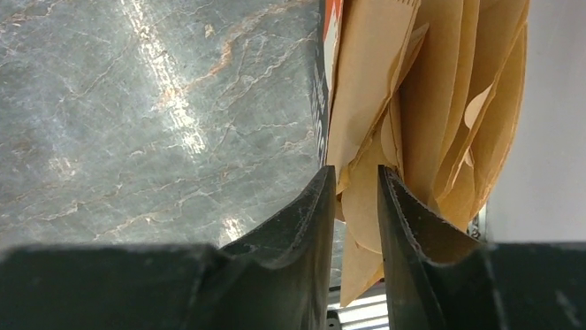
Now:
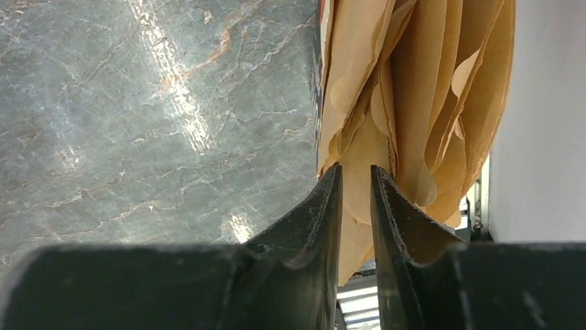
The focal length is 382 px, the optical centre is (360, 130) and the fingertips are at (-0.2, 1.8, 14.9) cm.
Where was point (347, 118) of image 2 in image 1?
[359, 149]
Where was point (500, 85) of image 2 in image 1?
[511, 114]
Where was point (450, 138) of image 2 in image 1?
[460, 167]
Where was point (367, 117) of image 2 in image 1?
[374, 142]
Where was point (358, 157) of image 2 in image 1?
[363, 180]
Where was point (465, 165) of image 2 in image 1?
[473, 191]
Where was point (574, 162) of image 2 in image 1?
[574, 178]
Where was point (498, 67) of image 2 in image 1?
[508, 98]
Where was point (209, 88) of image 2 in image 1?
[209, 101]
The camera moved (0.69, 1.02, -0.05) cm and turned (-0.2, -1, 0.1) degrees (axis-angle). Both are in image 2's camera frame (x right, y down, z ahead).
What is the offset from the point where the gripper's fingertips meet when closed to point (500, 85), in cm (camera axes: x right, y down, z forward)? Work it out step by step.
Match in image 1: (511, 114)
Lens distortion: small
Corrected for the turn = (511, 114) rotated by (0.2, 1, -0.1) degrees = (519, 112)
Shift in y = 112 - 85 = 27 px
Pixels from centre = 112 - 130 = -18 px
Depth = (focal length * move down - pixels from centre * move ahead) / shift = (382 * 1.02 - (-18) * (-0.05)) / 27 = (389.64 - 0.9) / 27 = 388.74 / 27 = 14.4 cm
Right of the camera = (x - centre x) * depth / focal length = (500 - 360) * 14.4 / 382 = 5.3 cm
Down from the camera = (y - centre y) * depth / focal length = (85 - 130) * 14.4 / 382 = -1.7 cm
From the fingertips = (right, down, depth) - fingertips = (5.3, -1.7, 14.4) - (-0.2, 1.8, 14.9) = (5.5, -3.5, -0.5) cm
Would the fingertips close on that exact spot? no
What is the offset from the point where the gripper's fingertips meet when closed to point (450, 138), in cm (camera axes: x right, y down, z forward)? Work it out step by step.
Match in image 1: (460, 167)
Lens distortion: small
Corrected for the turn = (460, 167) rotated by (0.2, 1, -0.1) degrees = (467, 166)
Shift in y = 166 - 138 = 28 px
Pixels from centre = 166 - 130 = 36 px
Depth = (focal length * move down - pixels from centre * move ahead) / shift = (382 * 1.02 - 36 * (-0.05)) / 28 = (389.64 - (-1.8)) / 28 = 391.44 / 28 = 14.0 cm
Right of the camera = (x - centre x) * depth / focal length = (450 - 360) * 14.0 / 382 = 3.3 cm
Down from the camera = (y - centre y) * depth / focal length = (138 - 130) * 14.0 / 382 = 0.3 cm
From the fingertips = (right, down, depth) - fingertips = (3.3, 0.3, 14.0) - (-0.2, 1.8, 14.9) = (3.5, -1.5, -0.9) cm
Would the fingertips close on that exact spot? maybe
